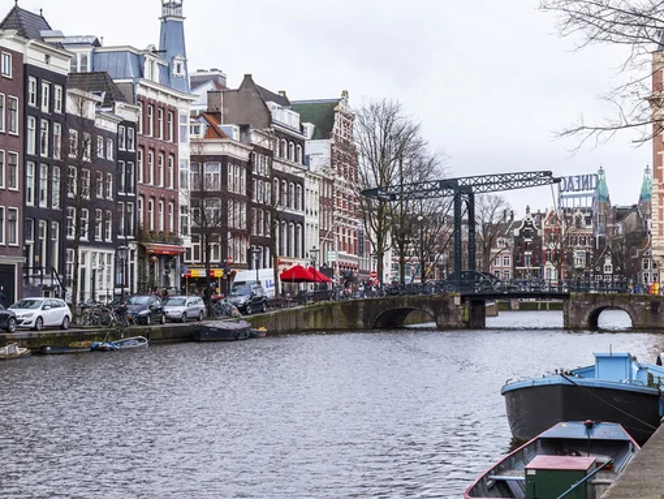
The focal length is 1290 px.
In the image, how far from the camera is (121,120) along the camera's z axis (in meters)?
79.2

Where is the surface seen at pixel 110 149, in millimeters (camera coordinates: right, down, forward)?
(-13382, -6043, 77514)

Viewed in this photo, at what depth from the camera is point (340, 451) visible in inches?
888

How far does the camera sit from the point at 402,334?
74.9m

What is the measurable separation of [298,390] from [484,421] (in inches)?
350

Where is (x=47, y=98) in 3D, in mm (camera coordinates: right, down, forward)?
(-15090, -8011, 68208)

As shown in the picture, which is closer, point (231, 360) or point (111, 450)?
point (111, 450)

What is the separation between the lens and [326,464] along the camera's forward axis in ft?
68.8

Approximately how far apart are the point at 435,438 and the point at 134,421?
6768 millimetres

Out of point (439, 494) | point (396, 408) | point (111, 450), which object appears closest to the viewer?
point (439, 494)

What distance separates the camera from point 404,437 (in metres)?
24.6

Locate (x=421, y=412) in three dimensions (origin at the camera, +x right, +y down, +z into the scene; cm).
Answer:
(203, 371, 2927)

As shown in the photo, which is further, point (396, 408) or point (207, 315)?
point (207, 315)

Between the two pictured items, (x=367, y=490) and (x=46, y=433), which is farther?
(x=46, y=433)

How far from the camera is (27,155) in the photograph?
217 feet

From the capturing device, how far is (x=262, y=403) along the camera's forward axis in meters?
31.3

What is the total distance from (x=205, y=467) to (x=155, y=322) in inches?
1646

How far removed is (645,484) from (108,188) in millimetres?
65756

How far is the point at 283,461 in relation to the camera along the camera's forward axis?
21325 millimetres

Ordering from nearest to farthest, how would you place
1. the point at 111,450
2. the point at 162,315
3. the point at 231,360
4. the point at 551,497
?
the point at 551,497
the point at 111,450
the point at 231,360
the point at 162,315

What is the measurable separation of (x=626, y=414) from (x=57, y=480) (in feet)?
30.3

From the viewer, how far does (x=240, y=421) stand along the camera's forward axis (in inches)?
1076

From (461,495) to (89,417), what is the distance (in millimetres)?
12012
